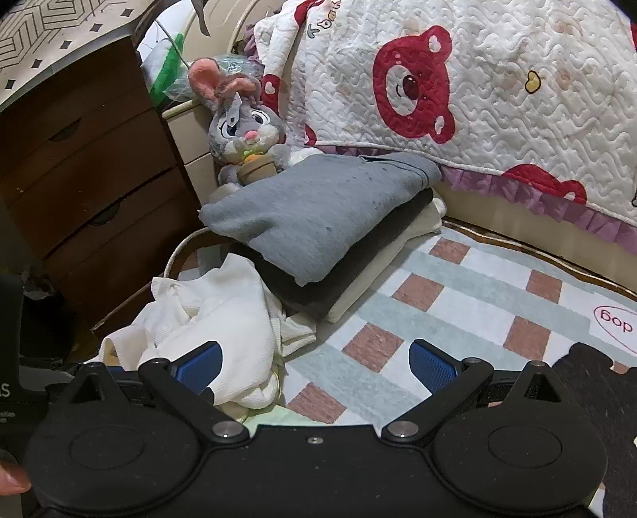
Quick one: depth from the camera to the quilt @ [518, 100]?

Approximately 349 mm

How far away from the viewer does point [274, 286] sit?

Approximately 444 mm

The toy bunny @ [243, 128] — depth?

Approximately 643 mm

